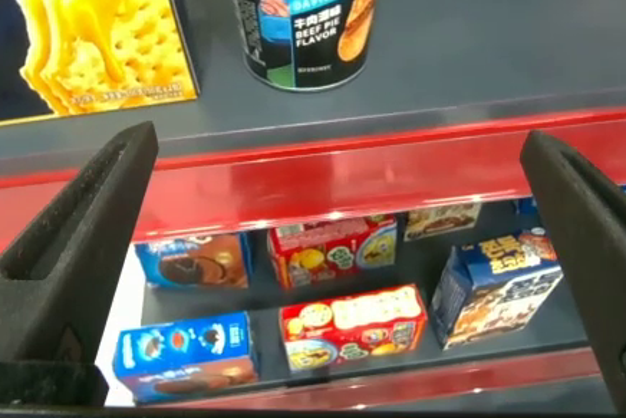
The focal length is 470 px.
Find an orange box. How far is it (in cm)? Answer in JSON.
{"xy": [340, 329], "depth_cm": 46.0}
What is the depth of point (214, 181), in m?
0.211
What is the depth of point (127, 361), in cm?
44.2
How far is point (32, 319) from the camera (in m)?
0.072
